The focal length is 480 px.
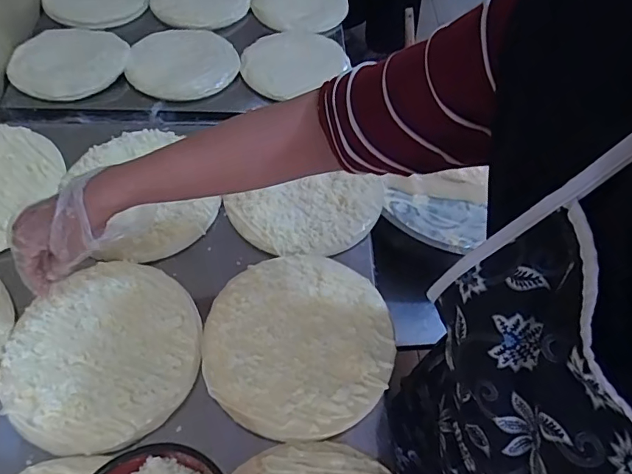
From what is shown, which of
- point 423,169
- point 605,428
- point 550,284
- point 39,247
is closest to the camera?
point 605,428

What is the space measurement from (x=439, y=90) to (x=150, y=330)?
1.221ft

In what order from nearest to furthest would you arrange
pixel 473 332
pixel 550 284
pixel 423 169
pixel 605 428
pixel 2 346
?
1. pixel 605 428
2. pixel 550 284
3. pixel 473 332
4. pixel 423 169
5. pixel 2 346

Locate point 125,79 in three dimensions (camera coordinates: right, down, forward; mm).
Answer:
(-335, -276, 849)

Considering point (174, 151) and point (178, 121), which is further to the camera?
point (178, 121)

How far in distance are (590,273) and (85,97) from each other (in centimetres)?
83.7

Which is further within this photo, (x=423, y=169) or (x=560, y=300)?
(x=423, y=169)

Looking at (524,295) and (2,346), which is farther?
(2,346)

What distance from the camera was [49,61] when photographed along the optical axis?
0.852m

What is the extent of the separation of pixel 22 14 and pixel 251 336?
906mm

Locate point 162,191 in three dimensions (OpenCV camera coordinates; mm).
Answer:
(-140, -42, 443)

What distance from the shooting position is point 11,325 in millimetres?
520

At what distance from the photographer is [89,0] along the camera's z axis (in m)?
0.957

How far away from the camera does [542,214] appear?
0.856 feet

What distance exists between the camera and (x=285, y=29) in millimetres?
959

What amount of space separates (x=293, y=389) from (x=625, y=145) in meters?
0.369

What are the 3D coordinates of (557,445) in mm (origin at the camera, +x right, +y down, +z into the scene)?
(119, 102, 238)

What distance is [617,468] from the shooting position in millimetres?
217

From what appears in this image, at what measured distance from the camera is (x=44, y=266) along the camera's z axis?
48.9 cm

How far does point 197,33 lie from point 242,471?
0.789m

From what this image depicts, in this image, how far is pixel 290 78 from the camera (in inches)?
34.71

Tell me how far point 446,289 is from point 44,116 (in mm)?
779

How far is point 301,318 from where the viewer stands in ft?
1.719
